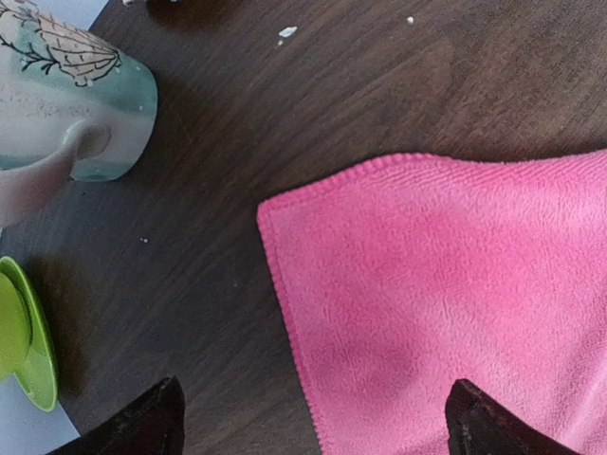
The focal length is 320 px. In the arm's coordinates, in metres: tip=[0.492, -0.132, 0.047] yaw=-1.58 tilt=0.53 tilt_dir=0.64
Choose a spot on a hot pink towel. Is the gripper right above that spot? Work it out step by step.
Hot pink towel: at (427, 272)
Going straight down, the gripper lands at: (340, 366)
Gap right in the picture ≈ 0.032 m
Gap up in the picture ≈ 0.040 m
Picture right, in the arm's axes = (cos(yaw), sin(yaw)) = (cos(-1.58), sin(-1.58)) = (-0.009, -1.000)
Picture up, in the arm's axes = (-sin(yaw), cos(yaw)) = (1.000, -0.009)
Move = gap right × picture right + gap up × picture up = 0.032 × (-0.009, -1.000) + 0.040 × (1.000, -0.009) = (0.040, -0.032) m
New position = tip + move = (0.492, -0.132) + (0.040, -0.032) = (0.532, -0.164) m
Length of the move = √(0.040² + (-0.032)²) = 0.051 m
Lined up (within 0.02 m)? 0.051 ≥ 0.02, so no
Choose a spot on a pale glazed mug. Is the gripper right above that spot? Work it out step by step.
Pale glazed mug: at (79, 101)
Going straight down, the gripper lands at: (340, 366)
Gap right in the picture ≈ -0.096 m
Gap up in the picture ≈ 0.108 m
Picture right, in the arm's axes = (cos(yaw), sin(yaw)) = (cos(-1.58), sin(-1.58)) = (-0.009, -1.000)
Picture up, in the arm's axes = (-sin(yaw), cos(yaw)) = (1.000, -0.009)
Move = gap right × picture right + gap up × picture up = -0.096 × (-0.009, -1.000) + 0.108 × (1.000, -0.009) = (0.109, 0.095) m
New position = tip + move = (0.492, -0.132) + (0.109, 0.095) = (0.601, -0.037) m
Length of the move = √(0.109² + 0.095²) = 0.145 m
Lined up (within 0.02 m)? 0.145 ≥ 0.02, so no
